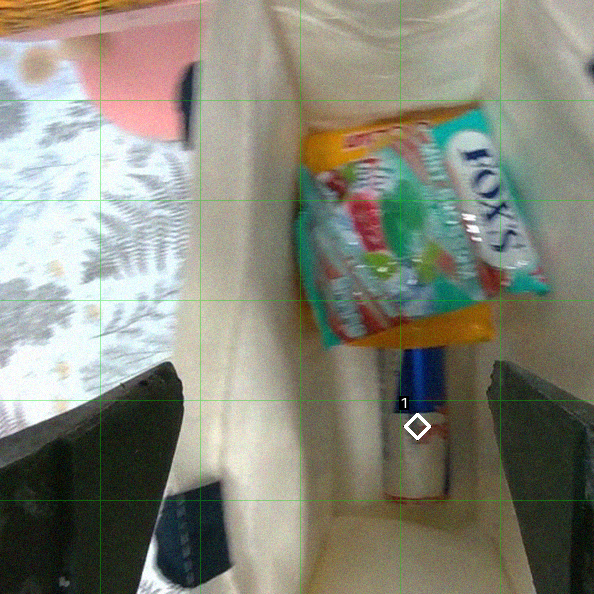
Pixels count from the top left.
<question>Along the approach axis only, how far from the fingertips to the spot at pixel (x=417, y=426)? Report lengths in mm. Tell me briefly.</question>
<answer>The spot at pixel (x=417, y=426): 122mm.</answer>
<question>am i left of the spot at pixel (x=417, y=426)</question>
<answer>yes</answer>
